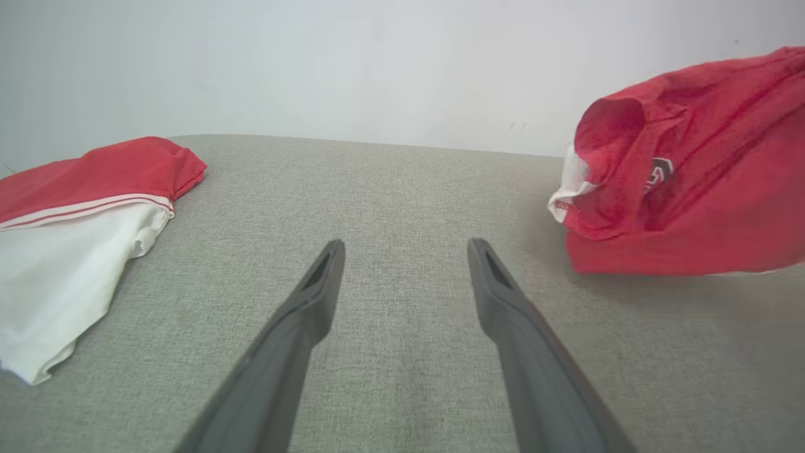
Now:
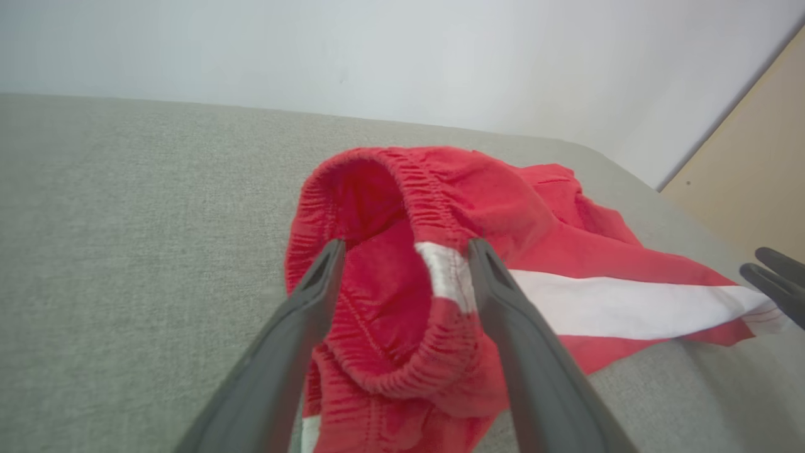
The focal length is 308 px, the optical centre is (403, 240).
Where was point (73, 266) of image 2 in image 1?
[417, 222]
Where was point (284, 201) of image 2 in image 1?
[510, 200]
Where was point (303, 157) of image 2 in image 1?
[512, 176]
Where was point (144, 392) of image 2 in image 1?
[470, 278]
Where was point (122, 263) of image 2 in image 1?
[438, 223]
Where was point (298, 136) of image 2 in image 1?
[502, 163]
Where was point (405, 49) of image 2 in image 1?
[572, 94]
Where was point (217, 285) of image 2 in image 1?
[488, 239]
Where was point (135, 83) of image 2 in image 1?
[373, 135]
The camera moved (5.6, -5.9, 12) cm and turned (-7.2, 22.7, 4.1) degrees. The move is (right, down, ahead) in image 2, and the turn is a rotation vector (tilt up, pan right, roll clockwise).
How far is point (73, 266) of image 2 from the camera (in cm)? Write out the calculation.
In image 1: (417, 222)
Lens distortion: too large to triangulate
Estimated depth ≈ 13.4 cm
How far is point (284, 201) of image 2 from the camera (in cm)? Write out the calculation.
In image 1: (510, 200)
Lens distortion: small
Without the rotation = (510, 200) rotated by (7.2, -22.7, -4.1) degrees = (381, 159)
Parallax in x = 381 - 284 = 97 px
Pixels from centre = 381 - 403 = -22 px
Depth = (focal length · move right - pixels from centre · move ahead) / parallax = (308 · 5.6 - (-22) · 12) / 97 = (1724.8 - (-264)) / 97 = 1988.8 / 97 = 20.5 cm
